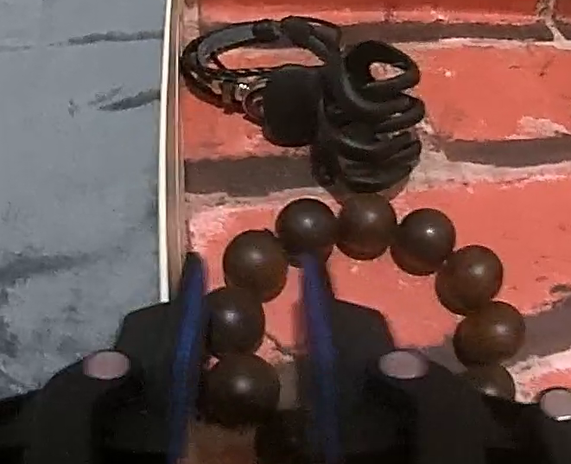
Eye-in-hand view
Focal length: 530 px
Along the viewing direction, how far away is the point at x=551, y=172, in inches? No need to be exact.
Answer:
8 inches
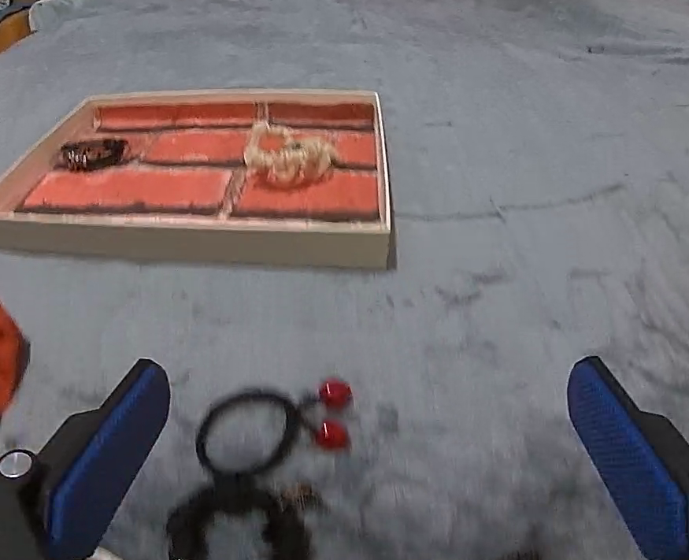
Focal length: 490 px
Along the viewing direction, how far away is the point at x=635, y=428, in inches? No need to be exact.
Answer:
3 inches
